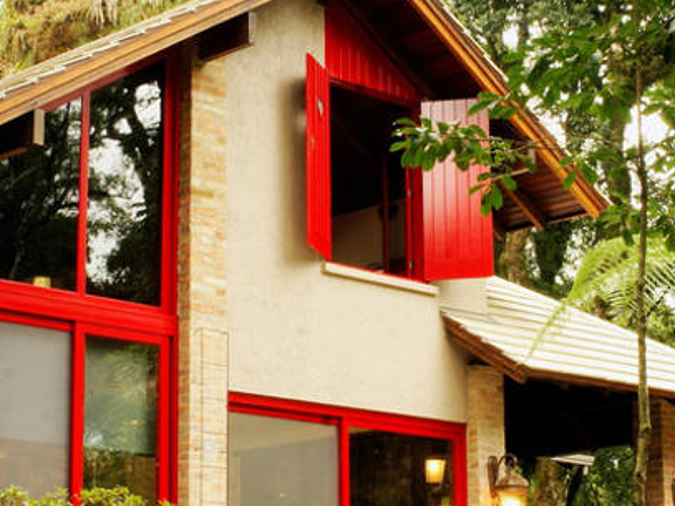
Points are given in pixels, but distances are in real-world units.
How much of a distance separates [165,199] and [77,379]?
191 centimetres

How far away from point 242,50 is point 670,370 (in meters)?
5.75

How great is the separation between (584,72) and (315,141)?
6.03 meters

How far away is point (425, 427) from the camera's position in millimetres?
13693

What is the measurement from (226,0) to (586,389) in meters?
5.73

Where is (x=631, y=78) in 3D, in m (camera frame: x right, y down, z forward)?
(1.50, -0.89, 7.34)

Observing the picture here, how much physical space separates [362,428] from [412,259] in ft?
6.02

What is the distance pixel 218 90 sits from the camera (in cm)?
1255

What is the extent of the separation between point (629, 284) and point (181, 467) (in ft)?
12.8

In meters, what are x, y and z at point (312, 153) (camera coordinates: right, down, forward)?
(-0.23, -0.90, 12.95)

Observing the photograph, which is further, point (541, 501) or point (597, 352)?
point (541, 501)

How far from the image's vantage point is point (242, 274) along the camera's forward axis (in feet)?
40.6

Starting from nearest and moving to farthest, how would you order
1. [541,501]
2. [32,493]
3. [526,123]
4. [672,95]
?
[672,95], [32,493], [526,123], [541,501]

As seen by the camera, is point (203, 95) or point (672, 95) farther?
point (203, 95)

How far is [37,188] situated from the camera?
1129 centimetres

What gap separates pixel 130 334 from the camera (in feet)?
38.0

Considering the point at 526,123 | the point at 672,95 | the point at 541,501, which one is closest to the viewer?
the point at 672,95

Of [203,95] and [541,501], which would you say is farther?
[541,501]

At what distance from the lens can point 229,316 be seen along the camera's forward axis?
1214cm

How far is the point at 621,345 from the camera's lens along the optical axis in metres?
15.4

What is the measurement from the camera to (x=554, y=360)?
13588 millimetres

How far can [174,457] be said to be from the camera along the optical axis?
11.6 metres

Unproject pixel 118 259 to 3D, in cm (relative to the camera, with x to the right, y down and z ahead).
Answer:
(-180, 5, 1172)
